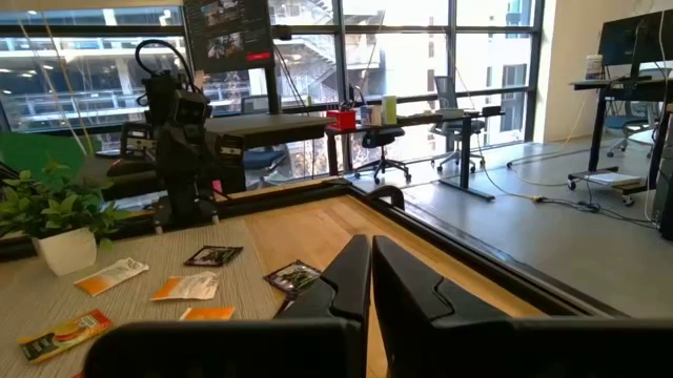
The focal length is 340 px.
the point at column 490, row 162 vs the point at column 559, row 215 closest: point at column 559, row 215
the point at column 98, row 326 vs the point at column 82, row 139 closest: point at column 98, row 326
the point at column 618, row 212 vs the point at column 301, row 37 closest: point at column 618, row 212
camera range to the point at column 427, row 141 (metres): 4.33
